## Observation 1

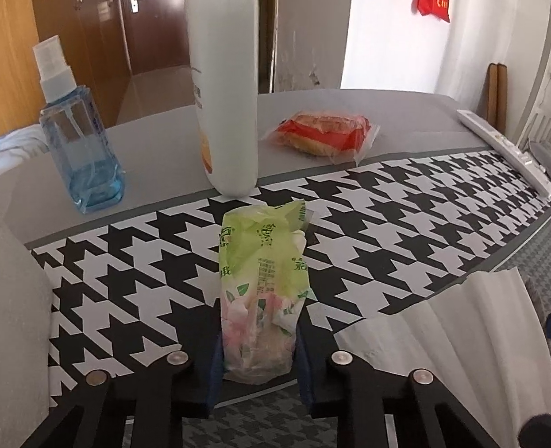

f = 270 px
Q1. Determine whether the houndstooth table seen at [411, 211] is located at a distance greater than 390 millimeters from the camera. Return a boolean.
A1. false

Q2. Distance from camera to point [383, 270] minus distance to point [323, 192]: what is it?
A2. approximately -42 millimeters

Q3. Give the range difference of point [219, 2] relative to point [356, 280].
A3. approximately -49 millimeters

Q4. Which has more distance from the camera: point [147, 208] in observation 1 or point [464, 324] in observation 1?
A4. point [147, 208] in observation 1

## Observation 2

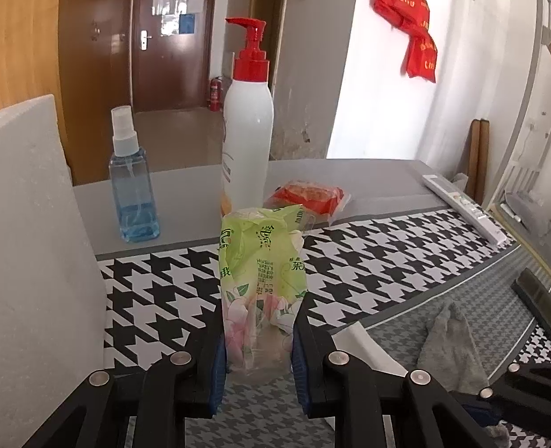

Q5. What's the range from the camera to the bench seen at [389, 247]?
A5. approximately 287 millimeters

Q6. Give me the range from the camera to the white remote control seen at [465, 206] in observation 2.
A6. approximately 372 millimeters

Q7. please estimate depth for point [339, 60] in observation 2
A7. approximately 1116 millimeters

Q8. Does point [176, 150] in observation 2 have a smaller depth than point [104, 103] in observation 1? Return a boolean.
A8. false

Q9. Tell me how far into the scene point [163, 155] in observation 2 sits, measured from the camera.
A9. approximately 2076 millimeters

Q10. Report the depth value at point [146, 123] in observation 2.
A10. approximately 2730 millimeters

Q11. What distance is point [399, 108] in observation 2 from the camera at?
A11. approximately 1338 millimeters

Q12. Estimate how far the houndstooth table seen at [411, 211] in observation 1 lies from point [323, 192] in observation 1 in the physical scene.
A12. approximately 68 millimeters

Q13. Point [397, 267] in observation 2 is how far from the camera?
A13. approximately 262 millimeters

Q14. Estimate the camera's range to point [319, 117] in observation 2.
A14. approximately 1375 millimeters

